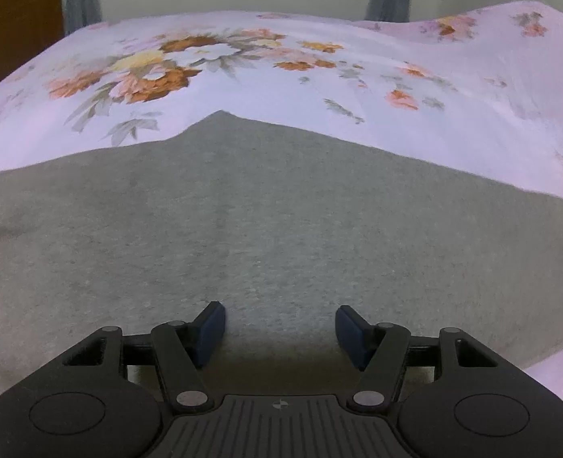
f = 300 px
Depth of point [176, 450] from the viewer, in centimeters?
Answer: Point [176, 450] sits 4.2 centimeters from the camera.
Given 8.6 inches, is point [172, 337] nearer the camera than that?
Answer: Yes
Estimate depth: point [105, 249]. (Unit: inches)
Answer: From the lens, point [105, 249] is about 6.2 inches away.
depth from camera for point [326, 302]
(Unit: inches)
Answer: Point [326, 302] lies at roughly 6.2 inches from the camera.
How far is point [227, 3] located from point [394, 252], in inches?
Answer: The distance of point [227, 3] from point [394, 252] is about 71.3 inches.
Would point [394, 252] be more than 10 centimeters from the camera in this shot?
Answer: Yes
